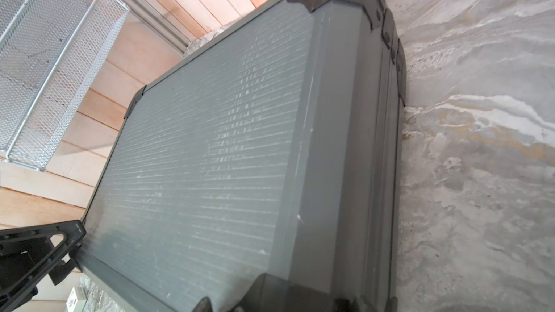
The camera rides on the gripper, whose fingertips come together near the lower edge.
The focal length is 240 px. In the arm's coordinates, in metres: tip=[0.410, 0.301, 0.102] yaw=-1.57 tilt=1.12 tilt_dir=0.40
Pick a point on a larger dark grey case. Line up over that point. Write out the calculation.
Larger dark grey case: at (249, 181)
Where the gripper would land: (286, 311)
Offset right in the image ≈ -0.012 m
Offset up in the image ≈ 0.052 m
Image right, in the arm's axes = (cos(yaw), sin(yaw)) = (cos(-1.57), sin(-1.57)) = (0.001, -1.000)
Image up, in the arm's axes = (-sin(yaw), cos(yaw)) = (1.000, 0.001)
Move = offset right * image right + offset up * image up = -0.012 * (0.001, -1.000) + 0.052 * (1.000, 0.001) = (0.052, 0.012) m
Goal = tip + move = (0.410, 0.301) + (0.052, 0.012) = (0.462, 0.313) m
Length of the move = sqrt(0.052^2 + 0.012^2) = 0.053 m
Lined up to begin with (within 0.02 m)? 0.053 >= 0.02, so no
